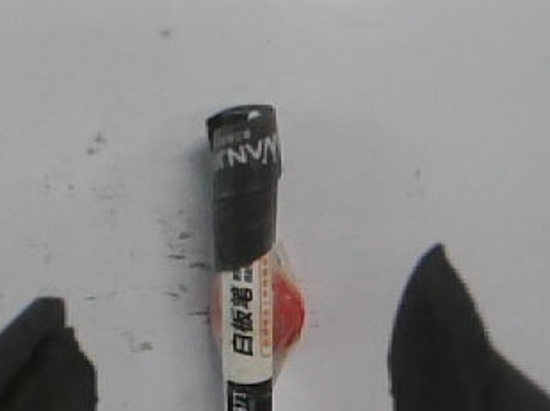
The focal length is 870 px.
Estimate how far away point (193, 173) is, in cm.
29.4
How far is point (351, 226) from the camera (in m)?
0.29
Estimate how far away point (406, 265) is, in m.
0.29
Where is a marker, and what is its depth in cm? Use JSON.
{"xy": [241, 132], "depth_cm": 26.7}
